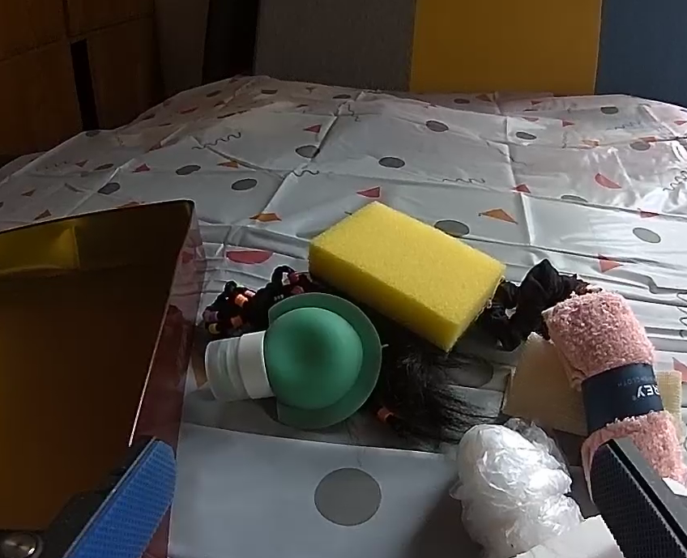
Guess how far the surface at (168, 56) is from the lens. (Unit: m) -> approximately 1.441m
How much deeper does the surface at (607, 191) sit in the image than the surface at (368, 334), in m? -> approximately 0.241m
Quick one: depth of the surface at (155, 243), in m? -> approximately 0.382m
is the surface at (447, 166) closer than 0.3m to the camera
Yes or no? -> no
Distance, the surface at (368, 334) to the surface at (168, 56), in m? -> approximately 1.515m
